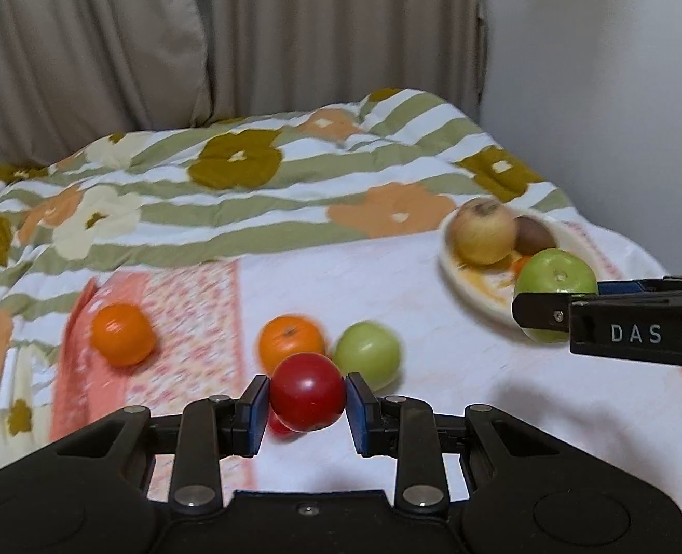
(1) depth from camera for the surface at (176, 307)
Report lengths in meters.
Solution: 0.375 m
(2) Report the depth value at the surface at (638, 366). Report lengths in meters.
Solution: 0.312 m
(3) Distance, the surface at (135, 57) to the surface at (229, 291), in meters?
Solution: 1.074 m
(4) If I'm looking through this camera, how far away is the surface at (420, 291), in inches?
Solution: 15.4 in
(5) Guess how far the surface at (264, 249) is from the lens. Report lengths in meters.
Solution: 0.732 m
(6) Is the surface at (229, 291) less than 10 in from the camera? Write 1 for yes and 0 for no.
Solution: 0
